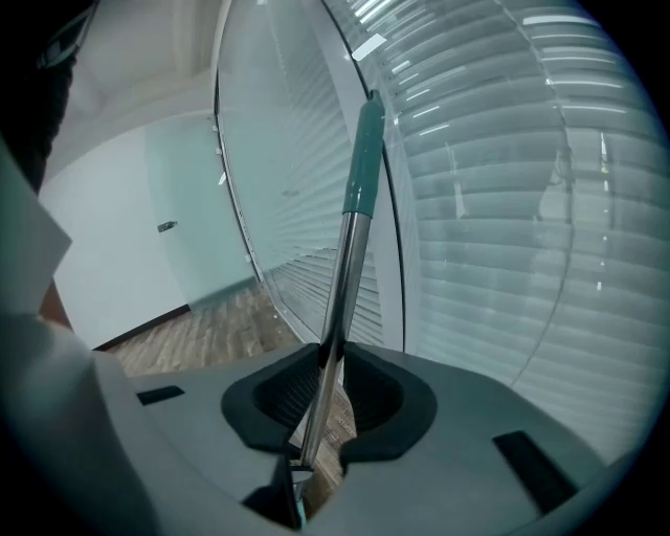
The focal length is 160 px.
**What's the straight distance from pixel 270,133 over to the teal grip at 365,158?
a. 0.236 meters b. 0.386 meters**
b.

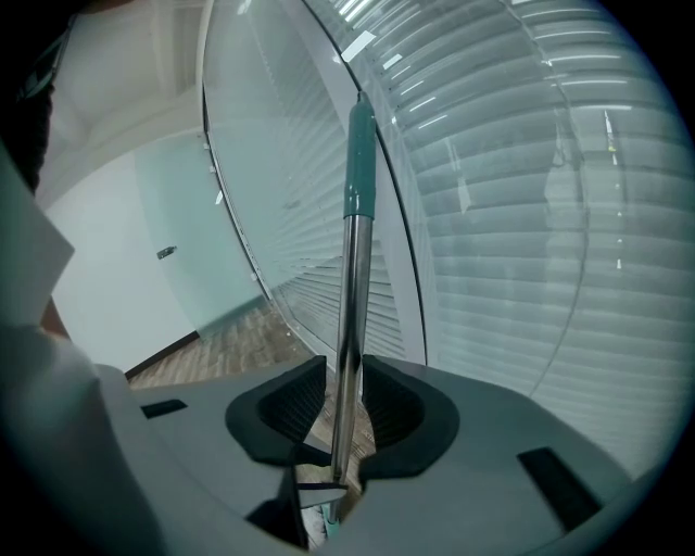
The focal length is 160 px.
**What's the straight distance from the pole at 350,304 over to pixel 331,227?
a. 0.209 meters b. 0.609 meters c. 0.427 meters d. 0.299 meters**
a.

